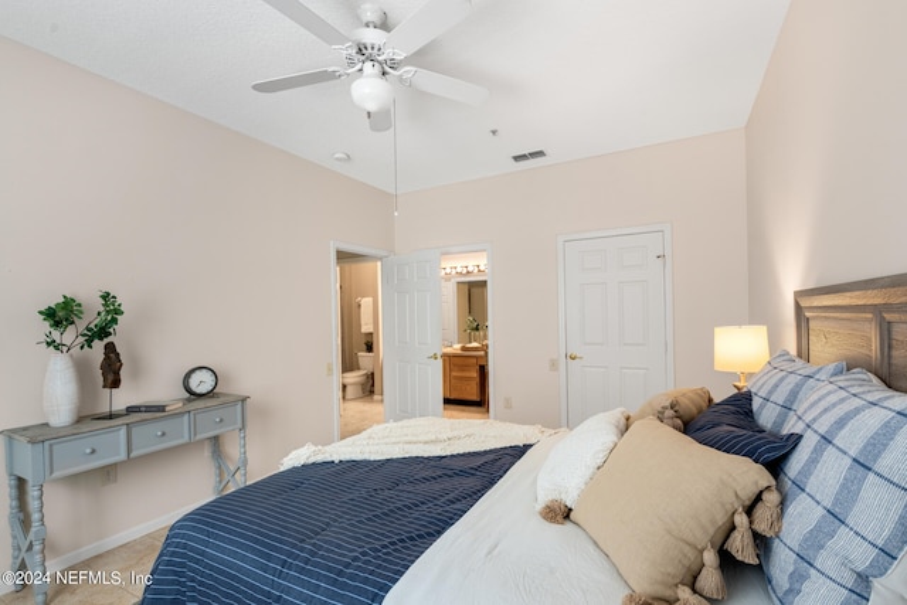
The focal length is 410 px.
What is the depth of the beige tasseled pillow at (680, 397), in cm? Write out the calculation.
Endpoints: (631, 414), (707, 408)
Physical size ≈ 30.1 cm
Size in the image = √((707 − 631)² + (414 − 408)²) = 76 px
Depth = focal length × physical size ÷ size in the image = 410 × 30.1 ÷ 76 = 162.4 cm
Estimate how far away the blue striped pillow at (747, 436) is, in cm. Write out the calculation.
Endpoints: (709, 405), (778, 465)
Physical size ≈ 25.7 cm
Size in the image = √((778 − 709)² + (465 − 405)²) = 91 px
Depth = focal length × physical size ÷ size in the image = 410 × 25.7 ÷ 91 = 115.8 cm
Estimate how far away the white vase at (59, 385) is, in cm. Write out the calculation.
Endpoints: (61, 353), (61, 426)
Physical size ≈ 37.4 cm
Size in the image = 426 − 353 = 73 px
Depth = focal length × physical size ÷ size in the image = 410 × 37.4 ÷ 73 = 210.1 cm
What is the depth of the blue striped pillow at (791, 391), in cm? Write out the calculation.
Endpoints: (839, 362), (771, 432)
Physical size ≈ 30.3 cm
Size in the image = √((839 − 771)² + (432 − 362)²) = 98 px
Depth = focal length × physical size ÷ size in the image = 410 × 30.3 ÷ 98 = 126.8 cm
